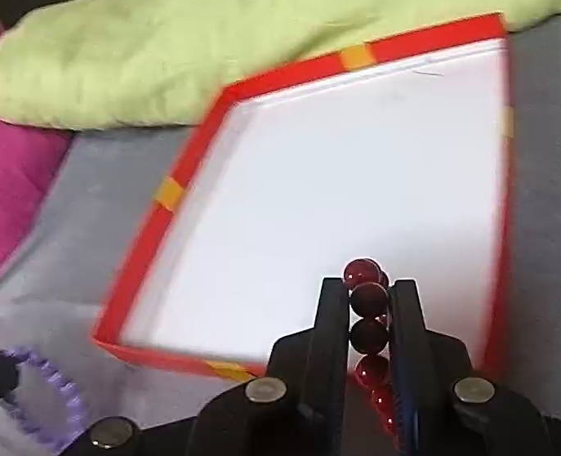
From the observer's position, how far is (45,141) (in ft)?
2.06

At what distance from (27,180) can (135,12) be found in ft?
0.86

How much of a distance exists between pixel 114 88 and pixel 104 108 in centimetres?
2.9

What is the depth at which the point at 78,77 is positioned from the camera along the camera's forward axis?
50.6 cm

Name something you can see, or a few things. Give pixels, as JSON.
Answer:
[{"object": "dark red bead bracelet", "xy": [368, 334]}]

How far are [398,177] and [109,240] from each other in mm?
289

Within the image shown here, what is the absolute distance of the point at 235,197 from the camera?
38.2cm

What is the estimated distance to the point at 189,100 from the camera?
478mm

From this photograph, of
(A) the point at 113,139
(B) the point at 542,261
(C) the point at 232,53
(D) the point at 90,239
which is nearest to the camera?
(B) the point at 542,261

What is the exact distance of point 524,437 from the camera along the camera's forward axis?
0.06 m

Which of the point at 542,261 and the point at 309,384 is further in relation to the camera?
the point at 542,261

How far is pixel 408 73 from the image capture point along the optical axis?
362 mm

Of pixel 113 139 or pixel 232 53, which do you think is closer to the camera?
pixel 232 53

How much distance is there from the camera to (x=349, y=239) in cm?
28.9

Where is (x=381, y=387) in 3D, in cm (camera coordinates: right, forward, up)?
(2.5, 12.4, -4.2)

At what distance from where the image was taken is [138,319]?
0.36 meters

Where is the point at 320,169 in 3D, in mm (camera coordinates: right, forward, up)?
(28, 347, 41)

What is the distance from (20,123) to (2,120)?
0.05 m
